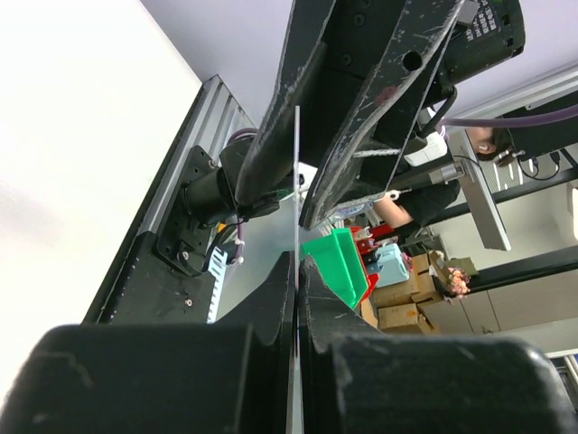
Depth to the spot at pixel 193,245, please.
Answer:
approx. 0.43 m
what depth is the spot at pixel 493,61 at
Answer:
approx. 0.22 m
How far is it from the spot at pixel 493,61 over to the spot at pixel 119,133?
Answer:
approx. 0.37 m
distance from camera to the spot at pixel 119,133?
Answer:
approx. 0.40 m
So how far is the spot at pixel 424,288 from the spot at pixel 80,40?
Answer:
approx. 4.14 m
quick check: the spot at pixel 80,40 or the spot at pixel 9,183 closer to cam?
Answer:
the spot at pixel 9,183
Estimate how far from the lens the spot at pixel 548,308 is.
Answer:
approx. 3.50 m
